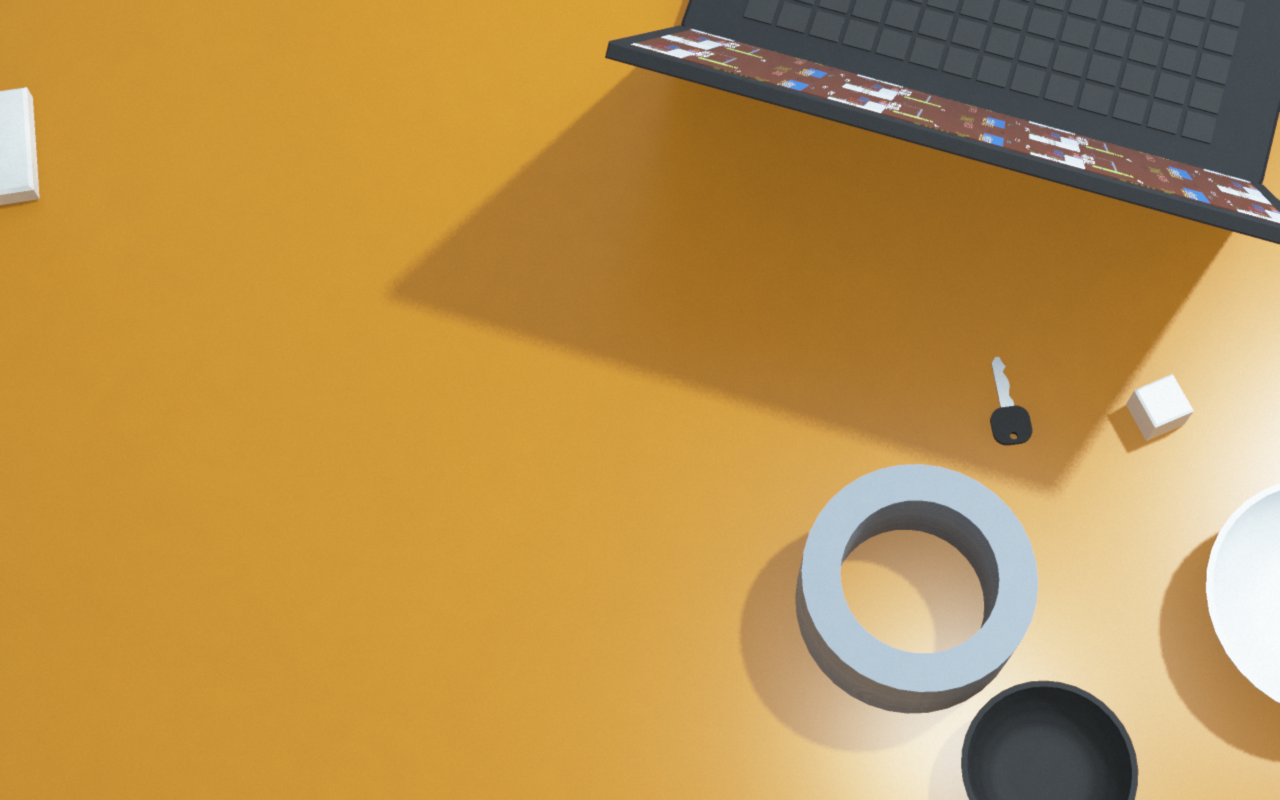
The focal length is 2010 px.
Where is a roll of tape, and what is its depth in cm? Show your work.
Pixel: (947, 519)
Endpoints: (880, 708), (952, 470)
Size in pixels = sqrt((952 - 880)^2 + (708 - 470)^2) = 249 px
True size: about 12.1 cm
Depth = focal length * true size / size in pixels = 2010 * 12.1 / 249 = 97.7 cm
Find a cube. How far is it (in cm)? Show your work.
Pixel: (1159, 407)
Endpoints: (1135, 420), (1183, 394)
Size in pixels = sqrt((1183 - 1135)^2 + (420 - 394)^2) = 55 px
True size: about 2.7 cm
Depth = focal length * true size / size in pixels = 2010 * 2.7 / 55 = 98.7 cm
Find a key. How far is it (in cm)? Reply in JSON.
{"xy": [1008, 412], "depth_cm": 104.1}
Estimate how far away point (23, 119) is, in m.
1.09
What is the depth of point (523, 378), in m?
1.05
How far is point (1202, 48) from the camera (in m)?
1.11
